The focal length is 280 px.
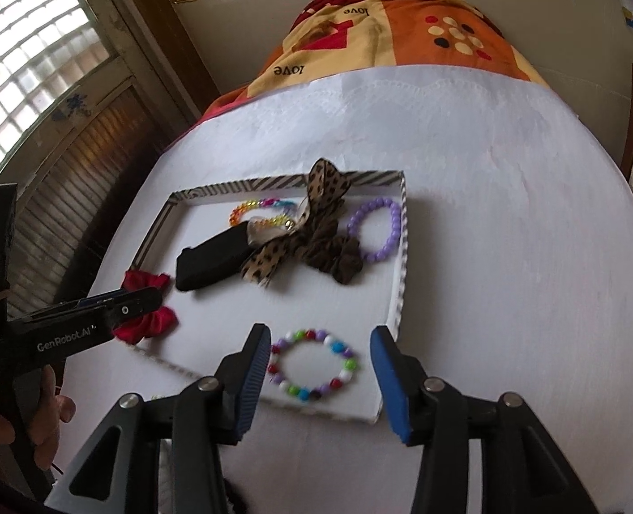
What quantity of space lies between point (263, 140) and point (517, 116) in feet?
1.229

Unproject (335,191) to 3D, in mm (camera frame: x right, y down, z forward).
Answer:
(20, -68, 280)

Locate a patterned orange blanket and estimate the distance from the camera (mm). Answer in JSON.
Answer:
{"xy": [397, 31], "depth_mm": 361}

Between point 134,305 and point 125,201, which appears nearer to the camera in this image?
point 134,305

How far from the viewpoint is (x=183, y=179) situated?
1.437 ft

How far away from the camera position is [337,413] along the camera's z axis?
186mm

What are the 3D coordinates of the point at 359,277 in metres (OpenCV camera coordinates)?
(0.039, 0.018, 0.247)

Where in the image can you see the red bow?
(151, 318)

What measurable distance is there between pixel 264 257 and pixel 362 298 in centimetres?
9.8

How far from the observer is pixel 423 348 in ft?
0.648

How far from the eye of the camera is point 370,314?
0.740 feet

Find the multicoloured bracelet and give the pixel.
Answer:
(314, 367)

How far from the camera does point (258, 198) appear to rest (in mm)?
339

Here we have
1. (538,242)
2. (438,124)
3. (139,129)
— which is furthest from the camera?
(139,129)

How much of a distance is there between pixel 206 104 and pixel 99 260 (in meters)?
0.548

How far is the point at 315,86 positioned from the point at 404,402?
42.7cm

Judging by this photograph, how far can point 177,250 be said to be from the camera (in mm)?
341

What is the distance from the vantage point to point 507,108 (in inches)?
10.65

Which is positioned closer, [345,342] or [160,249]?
[345,342]

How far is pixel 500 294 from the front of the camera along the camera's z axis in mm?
199
